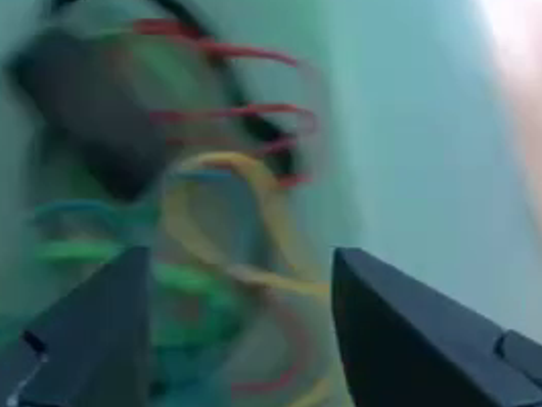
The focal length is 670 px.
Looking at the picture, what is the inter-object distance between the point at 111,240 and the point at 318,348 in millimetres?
71

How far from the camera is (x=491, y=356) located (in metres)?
0.074

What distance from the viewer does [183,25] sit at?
0.734 ft

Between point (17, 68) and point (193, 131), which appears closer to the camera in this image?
point (17, 68)

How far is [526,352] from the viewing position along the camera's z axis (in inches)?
3.00

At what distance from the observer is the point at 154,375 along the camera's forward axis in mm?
176

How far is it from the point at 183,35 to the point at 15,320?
0.352 feet

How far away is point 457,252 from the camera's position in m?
0.239

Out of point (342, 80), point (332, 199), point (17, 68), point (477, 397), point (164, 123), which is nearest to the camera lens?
point (477, 397)

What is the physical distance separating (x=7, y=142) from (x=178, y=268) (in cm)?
7.0

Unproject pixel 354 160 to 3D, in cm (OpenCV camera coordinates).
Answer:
(2.9, -1.6, 24.1)

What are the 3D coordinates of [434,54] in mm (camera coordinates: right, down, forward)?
(65, -60, 274)

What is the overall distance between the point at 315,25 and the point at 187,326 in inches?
5.33

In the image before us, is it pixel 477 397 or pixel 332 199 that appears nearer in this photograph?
pixel 477 397

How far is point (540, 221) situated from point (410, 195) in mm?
53

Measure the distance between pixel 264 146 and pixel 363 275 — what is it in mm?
120

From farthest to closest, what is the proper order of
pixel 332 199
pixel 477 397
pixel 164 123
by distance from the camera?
1. pixel 332 199
2. pixel 164 123
3. pixel 477 397

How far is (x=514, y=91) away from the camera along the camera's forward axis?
281mm

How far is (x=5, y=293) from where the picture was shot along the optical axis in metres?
0.183

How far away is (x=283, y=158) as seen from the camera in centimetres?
21.2

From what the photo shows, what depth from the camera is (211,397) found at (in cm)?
18.8

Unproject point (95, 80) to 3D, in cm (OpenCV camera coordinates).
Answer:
(-5.0, -3.5, 18.2)

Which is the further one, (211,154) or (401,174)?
(401,174)
